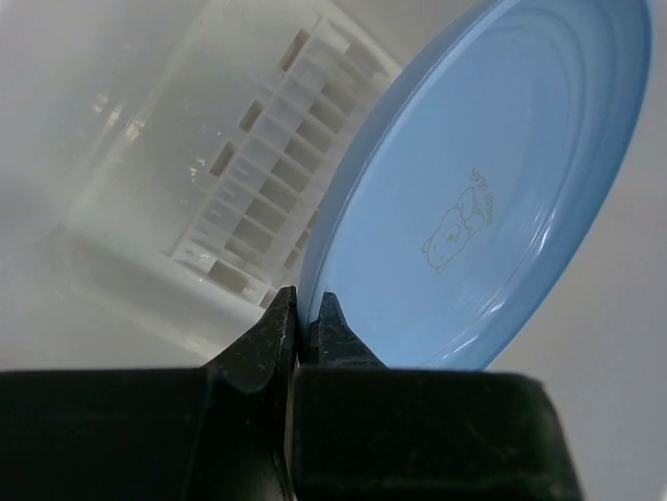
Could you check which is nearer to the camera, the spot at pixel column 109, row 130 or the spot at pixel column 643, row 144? the spot at pixel column 109, row 130
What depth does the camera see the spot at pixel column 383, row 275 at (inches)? 6.5 inches
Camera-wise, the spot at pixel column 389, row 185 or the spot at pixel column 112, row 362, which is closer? the spot at pixel column 389, row 185
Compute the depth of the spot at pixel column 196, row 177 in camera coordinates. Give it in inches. 9.9 inches
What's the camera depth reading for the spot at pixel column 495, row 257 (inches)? 8.6 inches
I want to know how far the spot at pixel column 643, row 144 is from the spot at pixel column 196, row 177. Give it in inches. 18.3 inches
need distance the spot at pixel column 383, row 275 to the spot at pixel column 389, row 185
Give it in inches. 1.6 inches
